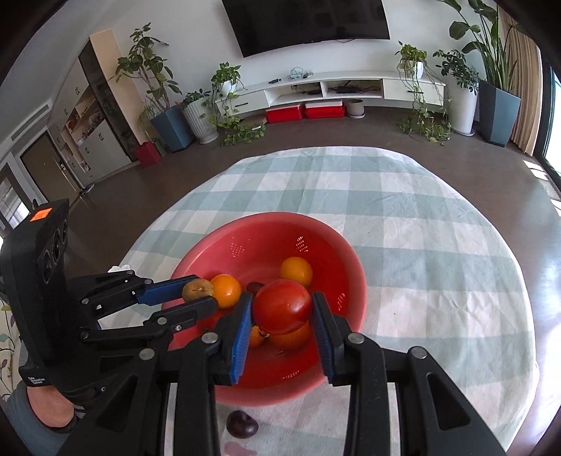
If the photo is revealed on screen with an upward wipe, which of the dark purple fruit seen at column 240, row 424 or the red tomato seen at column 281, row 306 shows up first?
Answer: The dark purple fruit
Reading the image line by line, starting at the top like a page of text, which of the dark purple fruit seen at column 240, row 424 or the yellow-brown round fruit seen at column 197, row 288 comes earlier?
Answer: The yellow-brown round fruit
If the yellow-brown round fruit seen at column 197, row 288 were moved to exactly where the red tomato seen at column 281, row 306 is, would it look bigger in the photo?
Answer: Yes
